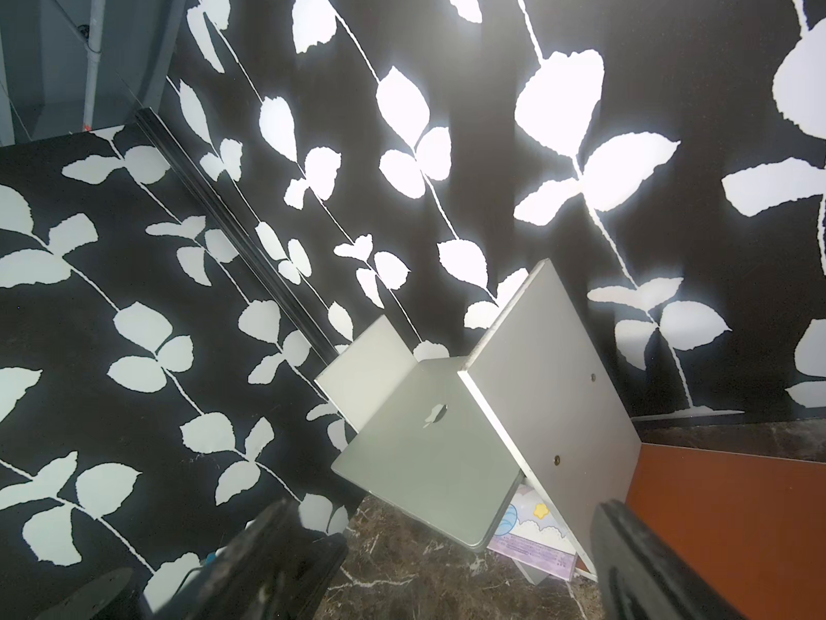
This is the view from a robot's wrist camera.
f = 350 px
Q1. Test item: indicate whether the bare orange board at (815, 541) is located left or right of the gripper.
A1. right

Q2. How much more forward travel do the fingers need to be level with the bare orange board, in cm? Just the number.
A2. 10.2

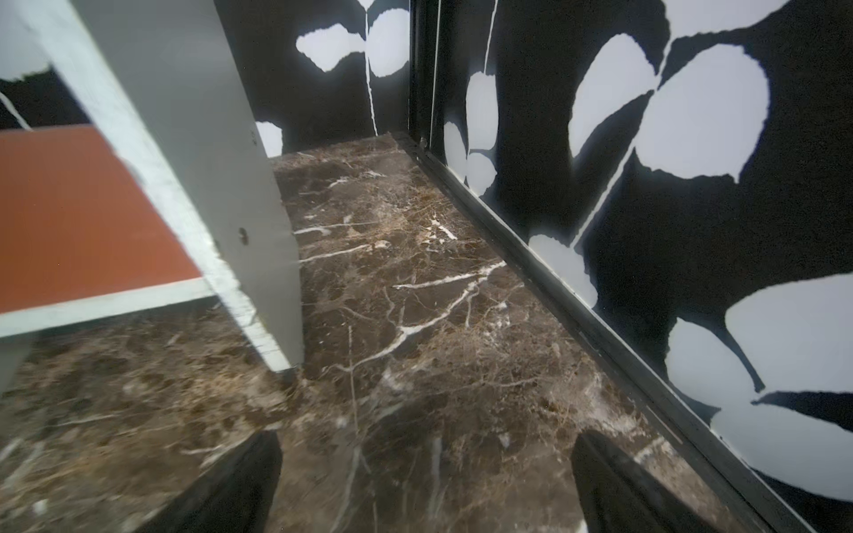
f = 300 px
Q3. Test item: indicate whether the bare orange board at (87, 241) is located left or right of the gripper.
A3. left

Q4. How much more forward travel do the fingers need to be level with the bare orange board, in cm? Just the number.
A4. 6.0

